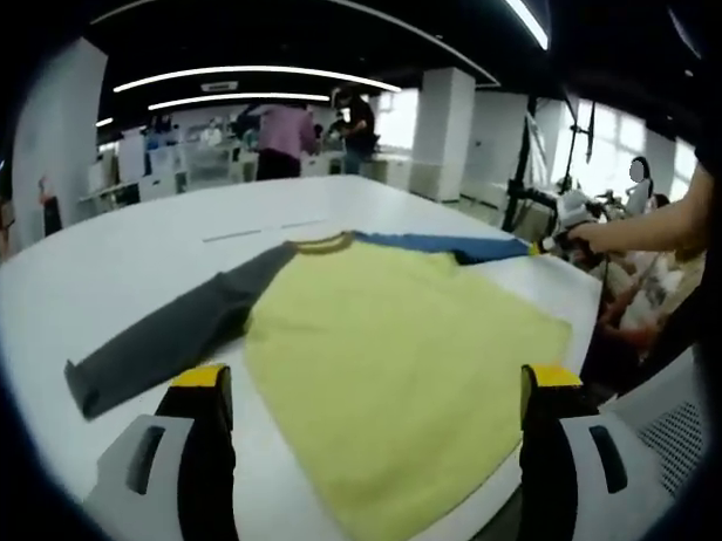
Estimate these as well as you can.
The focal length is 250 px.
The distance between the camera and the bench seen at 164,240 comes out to 0.42 m.
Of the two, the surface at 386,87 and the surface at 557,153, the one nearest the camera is the surface at 557,153.
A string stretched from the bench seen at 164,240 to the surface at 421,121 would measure 4.86 m.
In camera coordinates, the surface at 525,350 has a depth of 0.24 m.
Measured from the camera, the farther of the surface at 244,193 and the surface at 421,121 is the surface at 421,121.
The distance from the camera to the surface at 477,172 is 4.38 m.
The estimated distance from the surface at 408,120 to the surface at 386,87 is 1.15 m.
